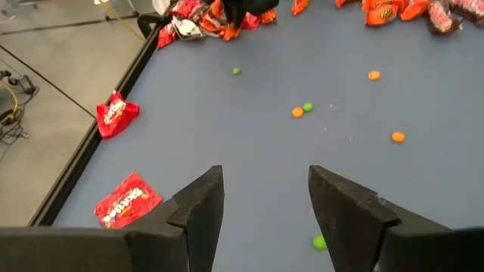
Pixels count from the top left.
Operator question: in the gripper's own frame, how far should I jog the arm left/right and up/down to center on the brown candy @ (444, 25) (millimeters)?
right 300mm and up 92mm
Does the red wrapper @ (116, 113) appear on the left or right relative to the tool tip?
left
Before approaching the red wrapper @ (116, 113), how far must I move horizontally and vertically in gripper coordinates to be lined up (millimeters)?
left 232mm and down 49mm
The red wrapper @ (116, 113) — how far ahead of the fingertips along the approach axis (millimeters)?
about 315mm
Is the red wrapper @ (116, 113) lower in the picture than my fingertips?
no
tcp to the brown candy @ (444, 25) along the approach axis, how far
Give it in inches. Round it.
about 13in
